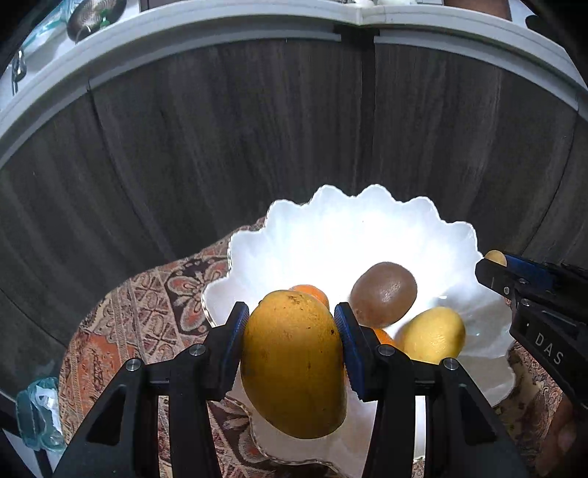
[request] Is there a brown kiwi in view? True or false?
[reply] True.
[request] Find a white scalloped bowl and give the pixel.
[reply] (330, 228)
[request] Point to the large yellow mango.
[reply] (294, 367)
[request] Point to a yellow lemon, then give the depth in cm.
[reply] (432, 335), 13.8cm
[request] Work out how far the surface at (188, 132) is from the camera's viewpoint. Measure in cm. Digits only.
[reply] 26.1
